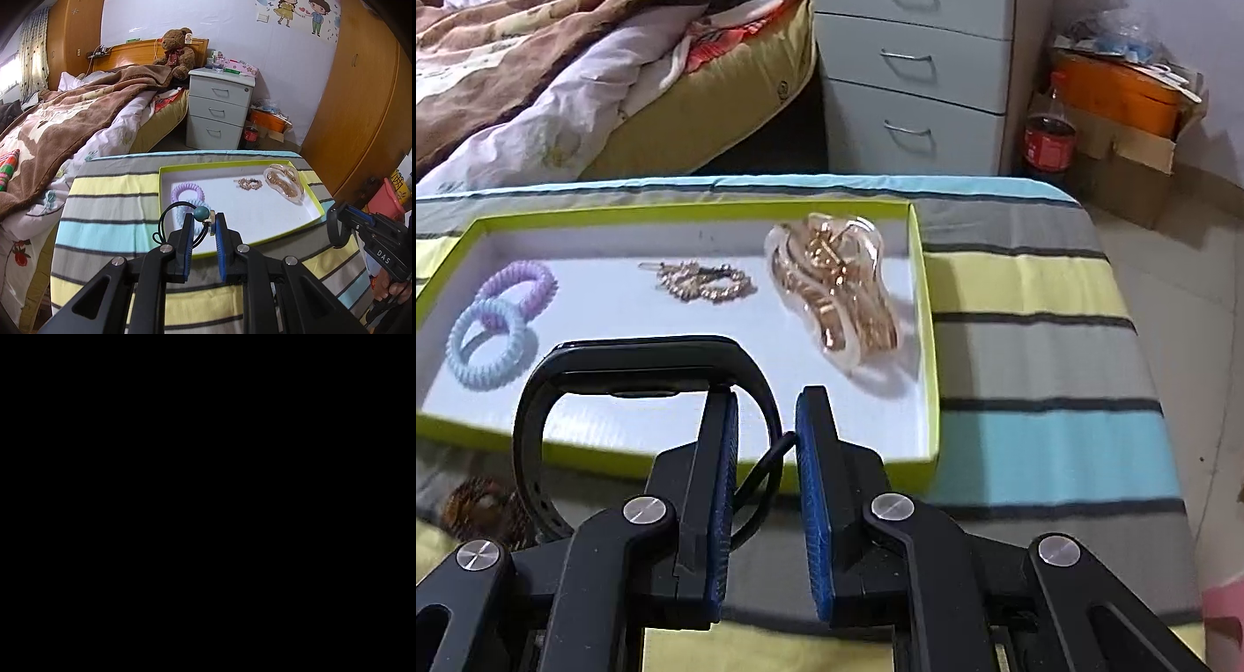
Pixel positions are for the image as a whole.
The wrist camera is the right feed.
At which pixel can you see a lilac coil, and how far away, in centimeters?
(519, 284), 29.2 centimeters

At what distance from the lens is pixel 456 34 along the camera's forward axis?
3.259 feet

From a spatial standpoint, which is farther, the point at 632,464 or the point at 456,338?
the point at 456,338

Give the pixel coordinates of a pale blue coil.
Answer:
(490, 354)

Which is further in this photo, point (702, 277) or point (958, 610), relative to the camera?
point (702, 277)

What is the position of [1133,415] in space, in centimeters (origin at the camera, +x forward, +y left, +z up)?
(22.2, -14.1, -4.1)

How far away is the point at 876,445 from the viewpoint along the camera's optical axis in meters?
0.22

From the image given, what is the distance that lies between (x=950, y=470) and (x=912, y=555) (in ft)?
0.50

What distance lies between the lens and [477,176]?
0.51 metres

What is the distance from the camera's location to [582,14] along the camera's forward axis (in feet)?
2.44

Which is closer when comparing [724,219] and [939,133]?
[724,219]

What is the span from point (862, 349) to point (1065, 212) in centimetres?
18.3

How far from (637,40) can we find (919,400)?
0.76 metres

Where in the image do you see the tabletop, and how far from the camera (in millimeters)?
(1030,453), 216 millimeters

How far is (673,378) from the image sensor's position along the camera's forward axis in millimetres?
116

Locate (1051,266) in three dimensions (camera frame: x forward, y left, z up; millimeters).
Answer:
(287, -126, 36)

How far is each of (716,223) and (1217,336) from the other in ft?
3.23

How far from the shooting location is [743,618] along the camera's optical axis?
177 millimetres

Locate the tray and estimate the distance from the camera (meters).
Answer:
(929, 348), 0.219 meters

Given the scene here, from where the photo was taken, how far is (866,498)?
84mm

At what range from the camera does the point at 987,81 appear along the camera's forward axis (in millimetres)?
824
